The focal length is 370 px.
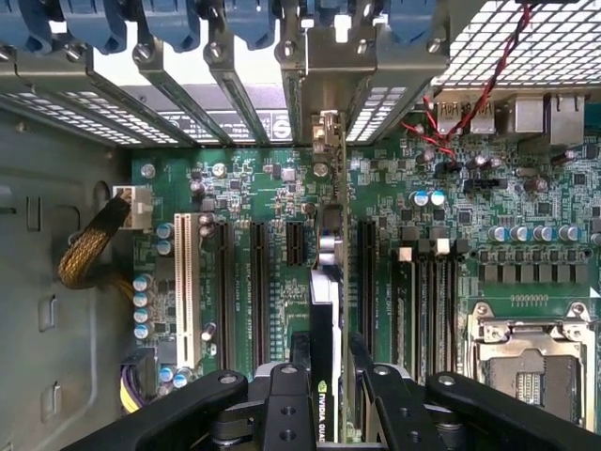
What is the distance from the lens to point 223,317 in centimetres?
21.0

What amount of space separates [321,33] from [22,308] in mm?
147

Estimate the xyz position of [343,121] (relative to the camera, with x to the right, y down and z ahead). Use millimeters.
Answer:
(16, -42, 143)

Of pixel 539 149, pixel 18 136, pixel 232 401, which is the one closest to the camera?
pixel 232 401

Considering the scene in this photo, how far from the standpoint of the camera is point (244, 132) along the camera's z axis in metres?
0.182

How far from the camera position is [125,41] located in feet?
0.323

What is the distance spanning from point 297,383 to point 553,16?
0.135 metres

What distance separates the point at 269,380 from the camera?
0.377 feet

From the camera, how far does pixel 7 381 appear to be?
0.135 m

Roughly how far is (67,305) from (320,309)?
117 mm

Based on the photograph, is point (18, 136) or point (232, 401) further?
point (18, 136)

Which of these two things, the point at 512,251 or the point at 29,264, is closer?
the point at 29,264

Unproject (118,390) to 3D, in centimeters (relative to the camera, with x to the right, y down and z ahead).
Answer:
(-10.3, 9.1, 20.8)

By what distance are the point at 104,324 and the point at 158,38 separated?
15.8cm

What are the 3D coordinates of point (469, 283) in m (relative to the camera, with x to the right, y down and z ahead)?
(0.097, 0.031, 0.213)

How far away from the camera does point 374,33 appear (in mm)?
101

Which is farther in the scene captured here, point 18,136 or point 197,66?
point 18,136

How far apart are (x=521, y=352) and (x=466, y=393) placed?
141mm

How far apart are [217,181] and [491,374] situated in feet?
0.633

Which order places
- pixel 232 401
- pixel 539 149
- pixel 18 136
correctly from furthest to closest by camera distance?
pixel 539 149 → pixel 18 136 → pixel 232 401

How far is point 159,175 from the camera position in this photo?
0.696 ft

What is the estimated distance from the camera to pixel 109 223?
0.155m

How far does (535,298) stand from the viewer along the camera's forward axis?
213mm
